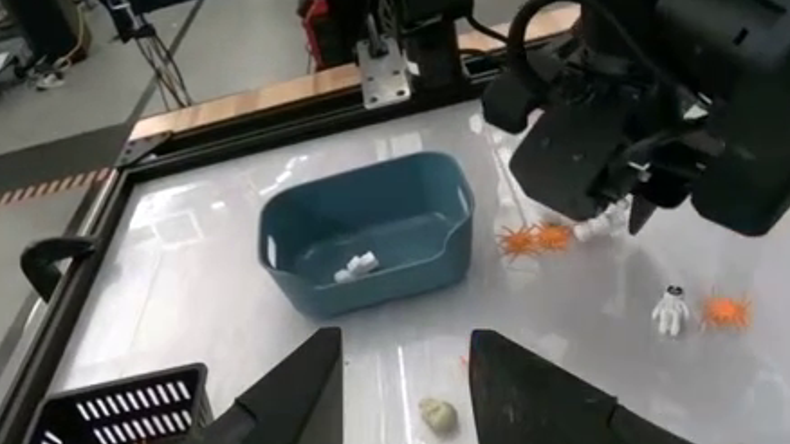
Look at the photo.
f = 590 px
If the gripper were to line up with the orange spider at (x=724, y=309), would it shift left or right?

right

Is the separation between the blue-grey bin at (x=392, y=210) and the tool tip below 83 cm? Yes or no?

yes

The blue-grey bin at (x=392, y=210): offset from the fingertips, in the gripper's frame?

1.9 cm right; 7.5 cm down; 36.6 cm forward

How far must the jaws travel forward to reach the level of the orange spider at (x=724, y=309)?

22.1 cm

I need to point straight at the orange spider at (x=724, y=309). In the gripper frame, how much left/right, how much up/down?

21.1 cm right; 9.6 cm down

